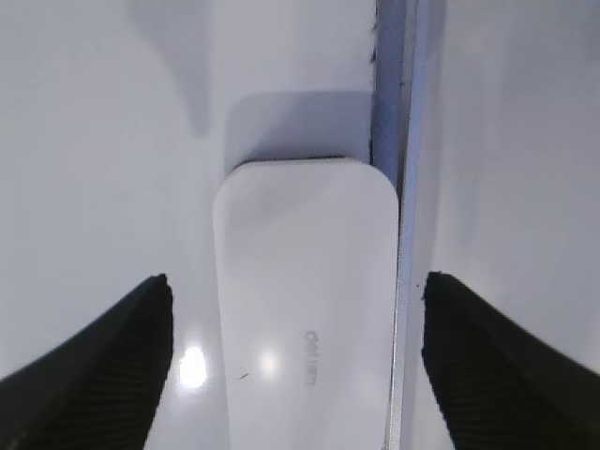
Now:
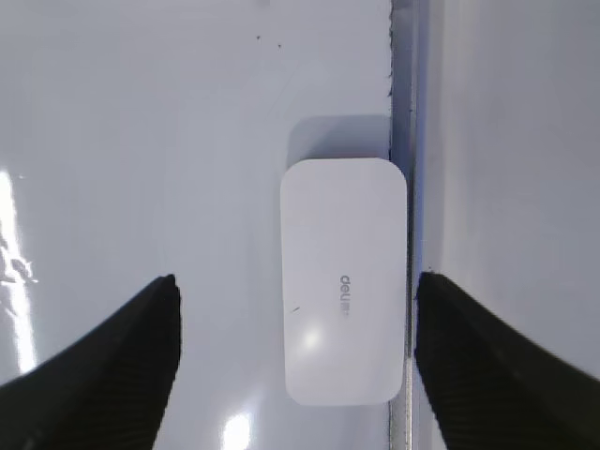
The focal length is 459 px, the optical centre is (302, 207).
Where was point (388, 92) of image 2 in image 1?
[370, 55]
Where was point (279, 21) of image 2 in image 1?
out of view
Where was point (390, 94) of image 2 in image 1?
[373, 58]
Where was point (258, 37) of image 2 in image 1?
out of view
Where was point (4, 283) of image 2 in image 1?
out of view
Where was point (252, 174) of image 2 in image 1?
[172, 180]
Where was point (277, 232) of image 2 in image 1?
[213, 259]
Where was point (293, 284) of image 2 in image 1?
[238, 344]
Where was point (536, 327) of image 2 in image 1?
hidden
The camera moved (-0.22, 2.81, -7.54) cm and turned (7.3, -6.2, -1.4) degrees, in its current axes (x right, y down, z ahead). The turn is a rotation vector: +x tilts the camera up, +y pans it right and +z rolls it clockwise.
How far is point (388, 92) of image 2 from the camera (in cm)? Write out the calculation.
In image 1: (370, 55)
Lens distortion: small
With the camera's turn undone = (370, 55) rotated by (-7.3, 6.2, 1.4) degrees = (422, 117)
Disparity in x = 422 - 388 = 34 px
Pixels from centre = 422 - 302 = 120 px
Depth = (focal length × move right - pixels from centre × move ahead) / disparity = (459 × (-0.22) - 120 × (-7.54)) / 34 = (-100.98 - (-904.8)) / 34 = 803.82 / 34 = 23.6 cm
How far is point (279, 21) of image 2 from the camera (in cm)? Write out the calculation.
In image 1: out of view, so can't triangulate
Estimated depth ≈ 22.7 cm
